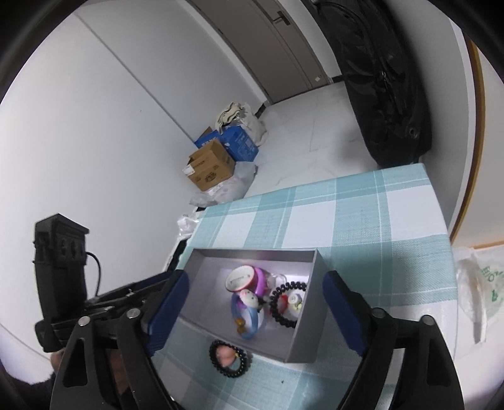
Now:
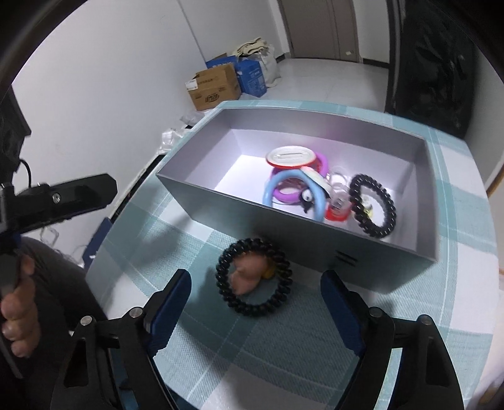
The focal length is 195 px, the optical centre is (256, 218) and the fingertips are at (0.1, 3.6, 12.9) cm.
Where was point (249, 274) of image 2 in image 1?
[226, 356]
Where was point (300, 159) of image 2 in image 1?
[243, 282]
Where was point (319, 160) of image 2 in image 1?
[256, 278]
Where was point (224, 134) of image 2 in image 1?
[201, 266]
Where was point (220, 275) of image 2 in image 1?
[212, 357]
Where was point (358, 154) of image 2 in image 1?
[283, 265]
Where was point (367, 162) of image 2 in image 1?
[292, 267]
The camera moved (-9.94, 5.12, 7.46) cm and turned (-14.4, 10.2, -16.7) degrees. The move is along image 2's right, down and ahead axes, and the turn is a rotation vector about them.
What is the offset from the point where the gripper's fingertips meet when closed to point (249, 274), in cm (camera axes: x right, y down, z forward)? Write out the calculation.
In image 1: (226, 356)
Lens distortion: too large to triangulate
Depth: about 12.0 cm
Right of the camera = (x - centre x) * depth / focal length = (249 - 256) * 12.0 / 195 = -0.4 cm
Down from the camera = (y - centre y) * depth / focal length = (274 - 218) * 12.0 / 195 = 3.4 cm
From the fingertips = (right, down, depth) - fingertips = (-0.4, 3.4, 12.0) - (0.1, 3.6, 12.9) = (-0.5, -0.2, -0.9) cm
Between the fingers? yes
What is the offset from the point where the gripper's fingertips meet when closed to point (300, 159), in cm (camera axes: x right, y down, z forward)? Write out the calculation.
In image 1: (243, 282)
Lens distortion: small
With the camera's turn undone = (243, 282) rotated by (14.4, -10.2, 16.7) degrees = (198, 221)
Disparity in x = 198 - 300 = -102 px
Pixels from centre = 198 - 256 = -58 px
Depth = (focal length * move right - pixels from centre * move ahead) / disparity = (195 * (-9.94) - (-58) * 7.46) / (-102) = (-1938.3 - (-432.68)) / (-102) = -1505.62 / (-102) = 14.8 cm
Right of the camera: about 3.5 cm
Down from the camera: about -4.7 cm
From the fingertips = (right, down, depth) - fingertips = (3.5, -4.7, 14.8) - (0.1, 3.6, 12.9) = (3.4, -8.3, 1.9) cm
Between the fingers? no
